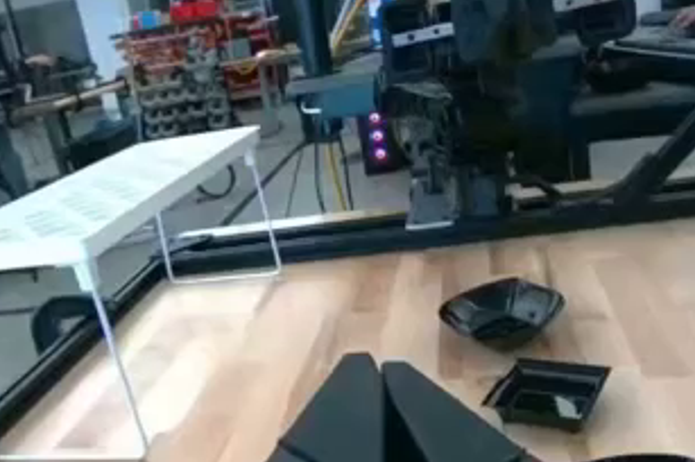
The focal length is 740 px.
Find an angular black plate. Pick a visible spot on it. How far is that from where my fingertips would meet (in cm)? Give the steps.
Where the fingertips would meet: pixel (389, 391), depth ≈ 11.0 cm
Angular black plate: pixel (544, 395), depth ≈ 42.7 cm
Forward = object depth - fingertip depth = 42.7 - 11.0 = 31.7 cm
Right of the fingertips ≈ 12.0 cm
Down from the fingertips ≈ 5.8 cm
Distance = √(forward² + right² + down²) = √(31.7² + 12.0² + 5.8²) = 34.4 cm
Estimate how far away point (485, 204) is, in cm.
70.4
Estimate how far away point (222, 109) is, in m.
4.00
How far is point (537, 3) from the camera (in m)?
0.51
